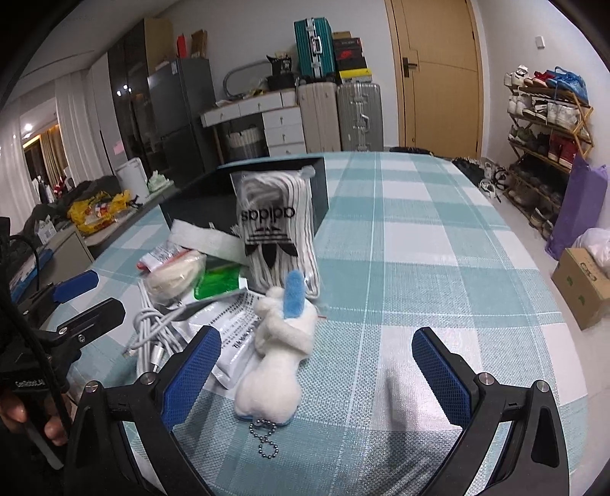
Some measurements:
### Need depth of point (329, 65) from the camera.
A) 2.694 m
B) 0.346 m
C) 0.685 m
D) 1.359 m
D

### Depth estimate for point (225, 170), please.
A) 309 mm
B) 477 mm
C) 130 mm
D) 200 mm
A

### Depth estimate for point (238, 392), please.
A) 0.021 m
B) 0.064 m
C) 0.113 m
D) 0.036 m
C

